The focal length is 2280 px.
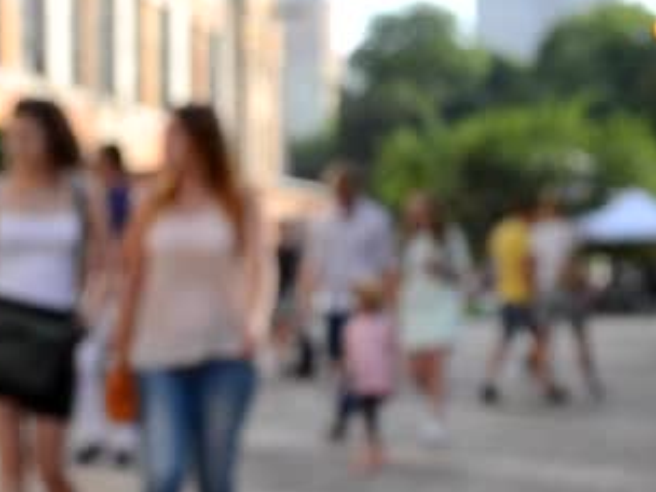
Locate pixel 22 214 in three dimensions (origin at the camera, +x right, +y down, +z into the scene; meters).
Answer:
(-0.98, -0.10, 7.31)

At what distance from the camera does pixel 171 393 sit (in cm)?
686

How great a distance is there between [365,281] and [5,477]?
5.63 metres

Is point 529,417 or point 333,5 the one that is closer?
point 333,5

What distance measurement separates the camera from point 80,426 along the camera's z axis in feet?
42.1

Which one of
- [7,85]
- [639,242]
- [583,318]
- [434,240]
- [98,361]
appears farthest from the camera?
[639,242]

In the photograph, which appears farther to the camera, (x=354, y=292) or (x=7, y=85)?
(x=7, y=85)

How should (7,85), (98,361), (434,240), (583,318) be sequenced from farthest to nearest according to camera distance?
(7,85), (583,318), (434,240), (98,361)

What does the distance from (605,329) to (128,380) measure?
31892mm

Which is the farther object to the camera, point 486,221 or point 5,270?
point 486,221

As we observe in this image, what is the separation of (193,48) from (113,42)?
8.88 m

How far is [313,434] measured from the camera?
14501 millimetres

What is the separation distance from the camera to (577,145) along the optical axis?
69.7m

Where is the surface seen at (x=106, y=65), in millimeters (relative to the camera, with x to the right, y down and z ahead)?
(-4822, -3928, 49793)

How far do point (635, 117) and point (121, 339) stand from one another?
73566mm

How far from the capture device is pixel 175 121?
272 inches

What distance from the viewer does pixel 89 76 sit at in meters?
47.4

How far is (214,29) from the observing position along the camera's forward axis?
199ft

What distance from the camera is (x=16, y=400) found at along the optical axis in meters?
7.22

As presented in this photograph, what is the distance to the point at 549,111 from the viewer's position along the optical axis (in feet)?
234

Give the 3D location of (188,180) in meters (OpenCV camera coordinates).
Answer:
(-0.43, -0.20, 6.99)

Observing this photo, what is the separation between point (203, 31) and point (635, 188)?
51.5 ft

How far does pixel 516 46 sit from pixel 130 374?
245 cm
